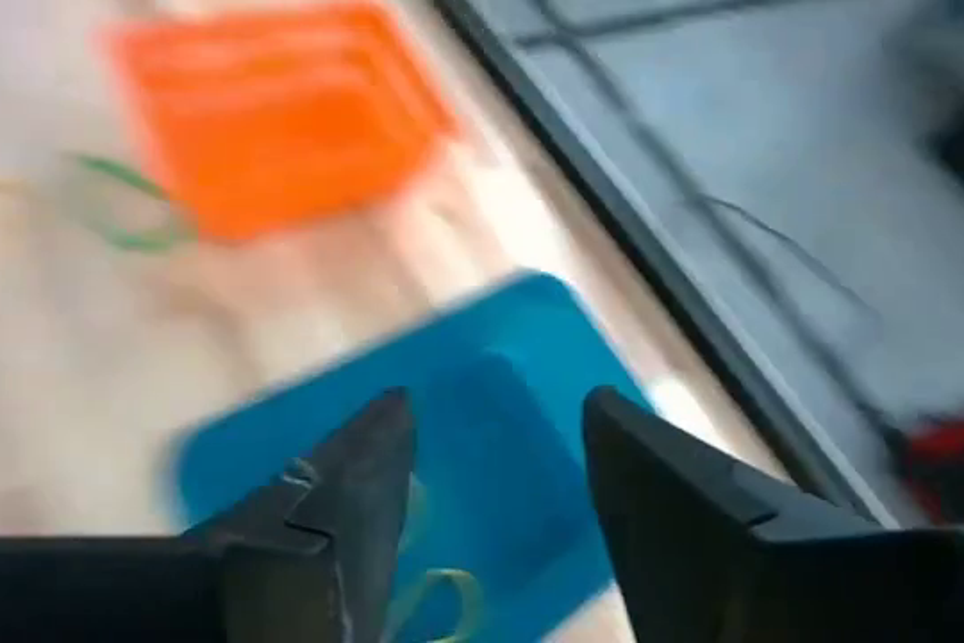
TCP-closest the blue basket at (500, 365) or the orange basket at (290, 115) = blue basket
